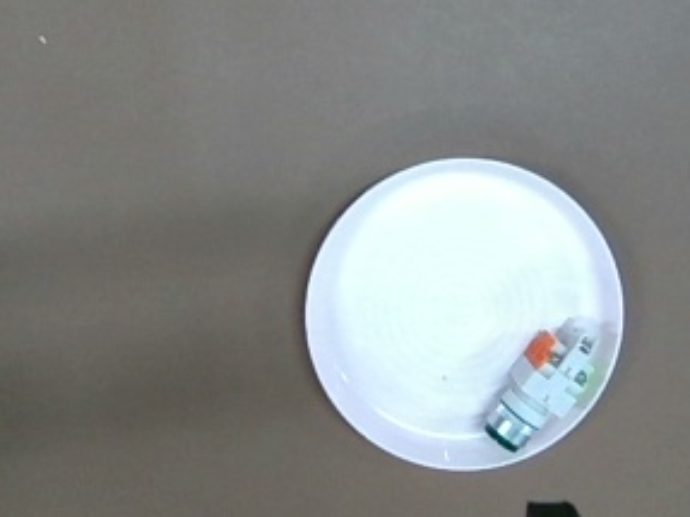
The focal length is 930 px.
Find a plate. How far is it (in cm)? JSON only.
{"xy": [460, 258], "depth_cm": 55.6}
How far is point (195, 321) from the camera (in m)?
0.567
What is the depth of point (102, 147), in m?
0.561
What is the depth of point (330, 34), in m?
0.552
